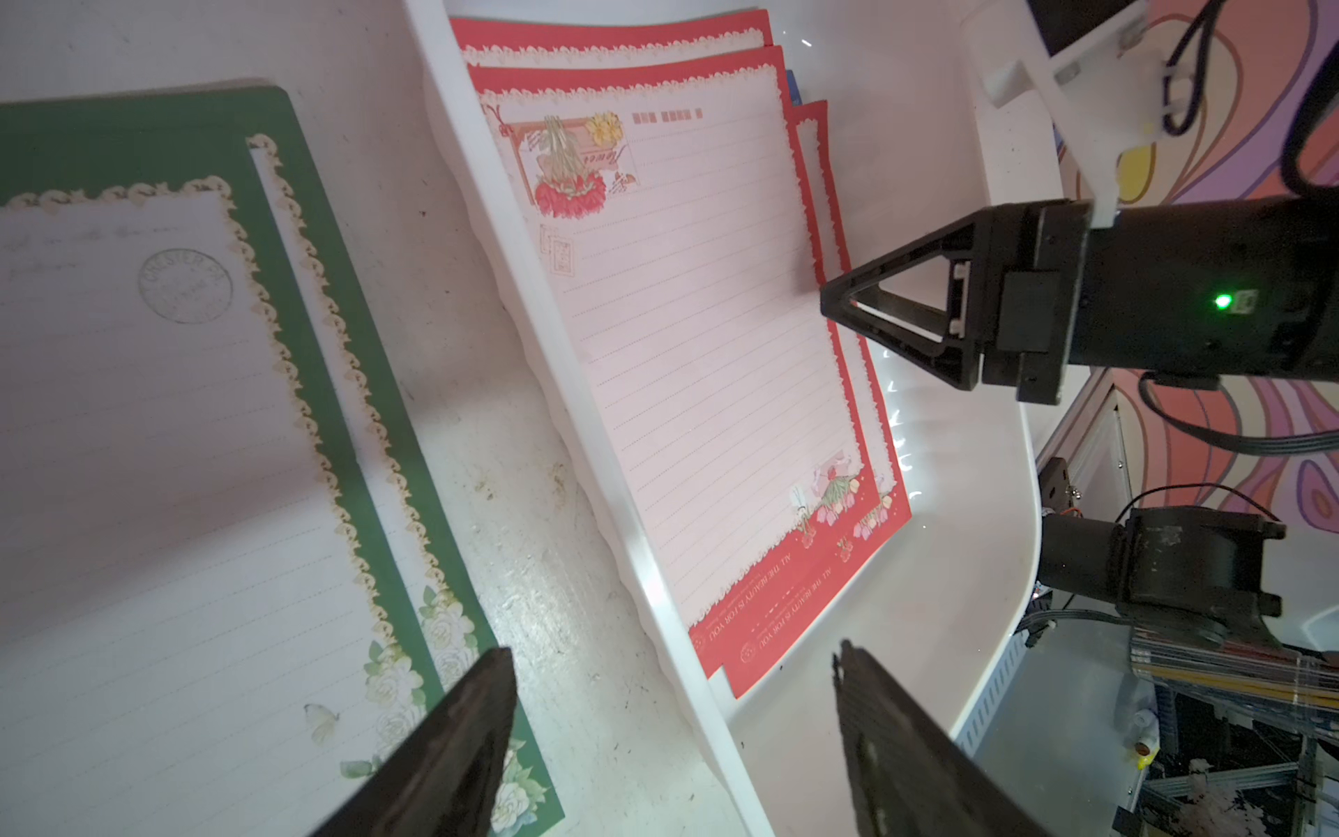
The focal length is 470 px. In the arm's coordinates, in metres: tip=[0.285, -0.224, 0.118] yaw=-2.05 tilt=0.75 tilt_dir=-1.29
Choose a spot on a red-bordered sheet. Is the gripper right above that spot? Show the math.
Red-bordered sheet: at (588, 158)
Going straight down, the gripper lands at: (522, 556)
Gap right in the image ≈ 0.024 m
Gap up in the image ≈ 0.150 m
Image right, in the arm's axes = (cos(yaw), sin(yaw)) = (cos(-2.05), sin(-2.05)) = (-0.461, -0.887)
Image up, in the arm's axes = (-sin(yaw), cos(yaw)) = (0.887, -0.461)
Move = gap right × image right + gap up × image up = 0.024 × (-0.461, -0.887) + 0.150 × (0.887, -0.461) = (0.122, -0.090) m
Goal = tip + move = (0.285, -0.224) + (0.122, -0.090) = (0.407, -0.314) m
Distance to move = √(0.122² + (-0.090)²) = 0.152 m
Lined up (within 0.02 m)? 0.152 ≥ 0.02, so no
